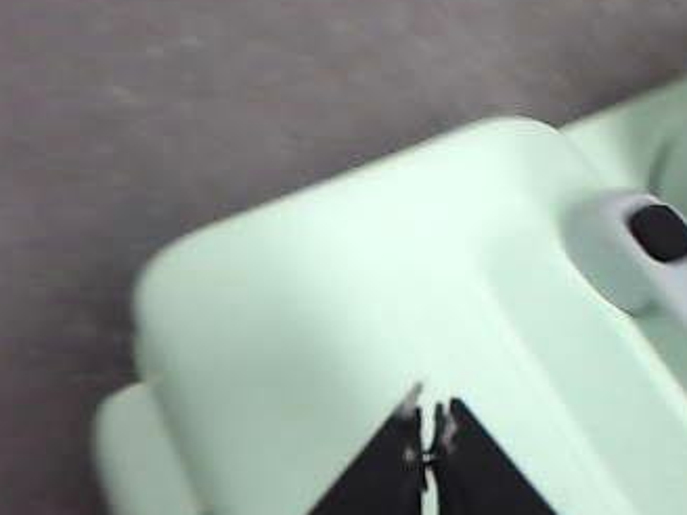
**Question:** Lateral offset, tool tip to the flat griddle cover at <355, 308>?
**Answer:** Something like 2.5 centimeters to the left.

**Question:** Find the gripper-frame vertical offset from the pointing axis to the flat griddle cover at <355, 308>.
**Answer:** Move the gripper 6.5 centimeters down.

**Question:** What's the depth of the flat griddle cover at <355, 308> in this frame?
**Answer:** Estimated at 30.0 centimeters.

